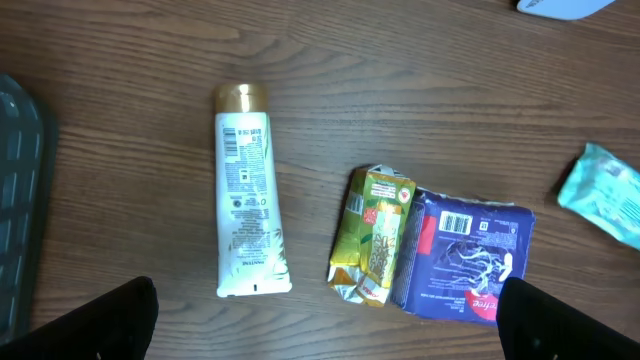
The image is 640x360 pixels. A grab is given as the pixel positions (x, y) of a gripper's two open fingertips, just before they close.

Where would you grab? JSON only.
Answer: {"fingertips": [[208, 195], [288, 194]]}

